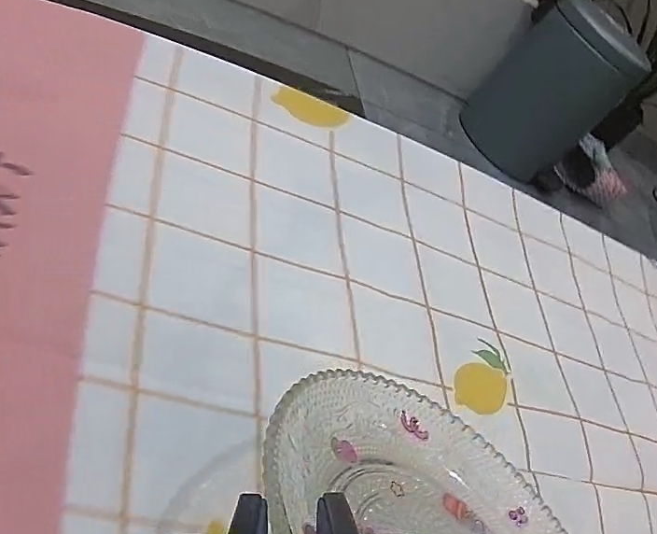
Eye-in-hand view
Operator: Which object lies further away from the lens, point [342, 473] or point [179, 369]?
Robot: It would be point [179, 369].
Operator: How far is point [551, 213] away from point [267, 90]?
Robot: Close to 0.234 meters.
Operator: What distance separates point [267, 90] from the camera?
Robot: Roughly 0.405 meters from the viewpoint.
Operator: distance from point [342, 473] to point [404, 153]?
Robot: Best guess: 0.295 meters.
